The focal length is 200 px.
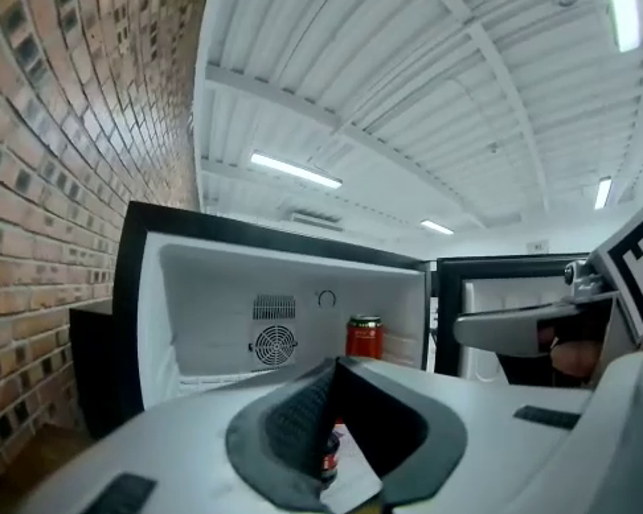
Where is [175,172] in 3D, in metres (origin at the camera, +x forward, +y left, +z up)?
(1.295, 1.133, 0.648)

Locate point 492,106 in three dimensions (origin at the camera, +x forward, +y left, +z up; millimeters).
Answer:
(1156, -1501, 1361)

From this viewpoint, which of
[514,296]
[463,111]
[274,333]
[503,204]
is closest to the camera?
[514,296]

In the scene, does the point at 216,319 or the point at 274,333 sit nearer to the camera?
the point at 216,319

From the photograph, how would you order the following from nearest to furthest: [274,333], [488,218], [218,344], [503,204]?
[218,344] → [274,333] → [503,204] → [488,218]

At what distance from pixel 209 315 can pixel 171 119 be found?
4.124 feet

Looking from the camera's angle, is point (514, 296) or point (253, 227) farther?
point (514, 296)

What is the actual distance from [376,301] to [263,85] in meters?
1.92

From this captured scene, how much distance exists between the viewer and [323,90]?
55.78 inches

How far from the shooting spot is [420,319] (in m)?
0.31

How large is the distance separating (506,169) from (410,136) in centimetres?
150.6

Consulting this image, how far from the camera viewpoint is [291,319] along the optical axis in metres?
0.40

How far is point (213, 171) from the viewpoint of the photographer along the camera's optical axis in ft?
8.17

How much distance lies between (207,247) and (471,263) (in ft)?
1.15

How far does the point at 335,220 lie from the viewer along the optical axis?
414.6 centimetres

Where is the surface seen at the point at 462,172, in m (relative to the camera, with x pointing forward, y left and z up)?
(2.214, -1.889, 1.158)

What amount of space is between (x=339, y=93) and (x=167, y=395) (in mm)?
2041

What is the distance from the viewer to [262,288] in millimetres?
373

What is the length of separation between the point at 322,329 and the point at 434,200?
11.266 ft

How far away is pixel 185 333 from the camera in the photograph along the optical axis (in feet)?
0.94

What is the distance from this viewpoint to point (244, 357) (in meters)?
0.34

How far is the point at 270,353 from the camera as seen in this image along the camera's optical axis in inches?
13.93

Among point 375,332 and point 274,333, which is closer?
point 375,332
